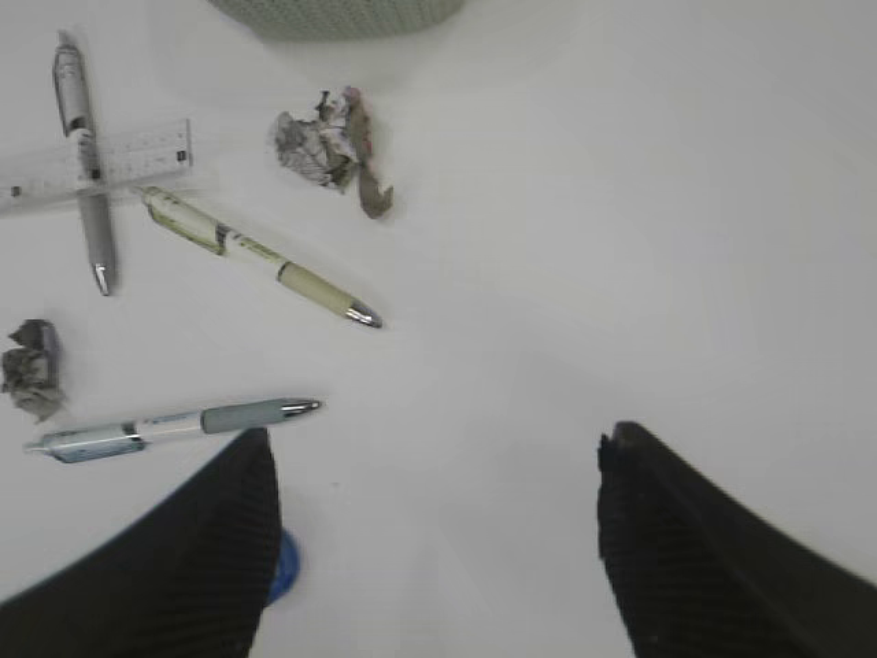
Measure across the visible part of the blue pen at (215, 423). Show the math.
Actual size: about 14.4 cm
Endpoints: (33, 452), (319, 408)
Size in pixels = sqrt((319 - 33)^2 + (452 - 408)^2) = 289 px
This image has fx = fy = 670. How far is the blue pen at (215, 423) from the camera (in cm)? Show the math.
Distance from the camera = focal length * actual size / size in pixels = 670 * 14.4 / 289 = 33.4 cm
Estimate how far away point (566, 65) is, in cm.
32.7
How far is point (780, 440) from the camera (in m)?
0.288
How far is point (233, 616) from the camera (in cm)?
9.6
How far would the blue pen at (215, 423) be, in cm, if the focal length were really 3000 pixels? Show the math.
Distance from the camera = focal length * actual size / size in pixels = 3000 * 14.4 / 289 = 149.5 cm
